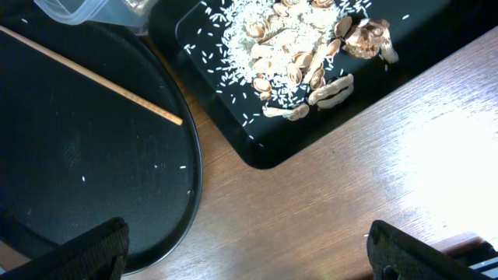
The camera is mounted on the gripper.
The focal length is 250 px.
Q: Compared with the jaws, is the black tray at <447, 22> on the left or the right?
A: Going by the photo, right.
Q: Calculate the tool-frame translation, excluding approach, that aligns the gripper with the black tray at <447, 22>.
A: The gripper should go 184 mm right and 73 mm up.
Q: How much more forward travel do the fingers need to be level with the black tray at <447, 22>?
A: 184 mm more.
